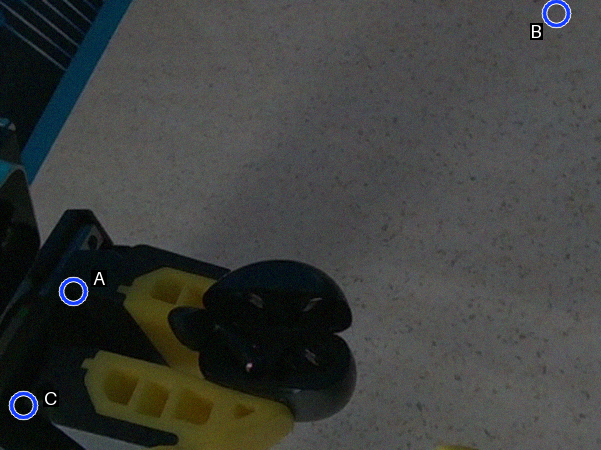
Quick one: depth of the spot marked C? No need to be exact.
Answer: 165 mm
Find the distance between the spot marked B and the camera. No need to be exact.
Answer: 369 mm
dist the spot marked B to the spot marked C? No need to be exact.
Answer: 378 mm
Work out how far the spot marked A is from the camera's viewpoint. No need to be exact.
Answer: 184 mm
